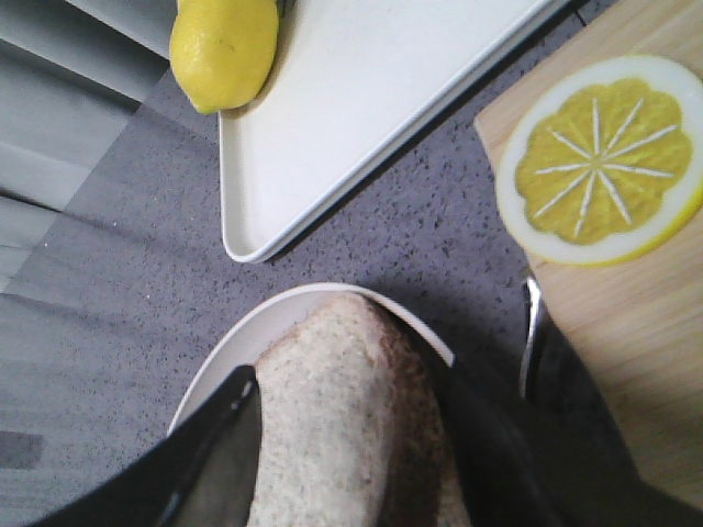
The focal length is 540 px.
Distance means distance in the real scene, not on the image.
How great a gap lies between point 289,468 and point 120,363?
0.282 m

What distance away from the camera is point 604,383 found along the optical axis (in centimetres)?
13.0

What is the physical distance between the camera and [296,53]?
338 mm

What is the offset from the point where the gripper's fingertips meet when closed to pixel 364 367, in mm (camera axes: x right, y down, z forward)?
(2, 2, 40)

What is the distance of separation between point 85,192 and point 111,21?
0.671 feet

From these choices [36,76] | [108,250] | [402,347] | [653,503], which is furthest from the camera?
[36,76]

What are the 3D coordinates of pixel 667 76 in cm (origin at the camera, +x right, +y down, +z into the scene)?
(8.2, -4.5, 13.9)

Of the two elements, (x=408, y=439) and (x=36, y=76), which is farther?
(x=36, y=76)

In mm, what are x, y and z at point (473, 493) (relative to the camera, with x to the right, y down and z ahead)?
(22, 43, 97)

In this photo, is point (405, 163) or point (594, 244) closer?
point (594, 244)

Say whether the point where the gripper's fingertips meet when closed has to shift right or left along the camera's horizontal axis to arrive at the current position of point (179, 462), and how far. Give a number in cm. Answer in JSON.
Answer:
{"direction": "left", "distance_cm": 2.7}

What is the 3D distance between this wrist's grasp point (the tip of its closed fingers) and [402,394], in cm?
3.0

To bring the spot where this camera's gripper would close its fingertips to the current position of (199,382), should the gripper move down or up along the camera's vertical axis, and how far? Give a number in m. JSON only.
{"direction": "down", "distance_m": 0.029}

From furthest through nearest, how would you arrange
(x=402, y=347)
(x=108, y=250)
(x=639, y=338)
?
(x=108, y=250) → (x=402, y=347) → (x=639, y=338)

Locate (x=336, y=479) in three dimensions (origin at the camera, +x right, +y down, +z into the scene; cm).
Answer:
(-0.3, 6.0, 14.2)

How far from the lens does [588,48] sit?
163 millimetres

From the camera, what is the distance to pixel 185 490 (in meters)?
0.069

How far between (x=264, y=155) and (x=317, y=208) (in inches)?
3.60

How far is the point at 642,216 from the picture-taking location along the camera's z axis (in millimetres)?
133

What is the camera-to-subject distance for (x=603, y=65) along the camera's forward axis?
15.4cm

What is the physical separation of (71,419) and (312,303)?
0.326m

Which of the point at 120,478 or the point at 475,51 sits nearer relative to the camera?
the point at 120,478

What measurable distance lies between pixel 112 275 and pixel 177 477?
1.440ft

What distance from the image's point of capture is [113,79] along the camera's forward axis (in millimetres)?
554

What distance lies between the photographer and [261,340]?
23.7 centimetres

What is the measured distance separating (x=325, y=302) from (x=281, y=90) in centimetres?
18.8

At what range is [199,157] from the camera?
0.413 m
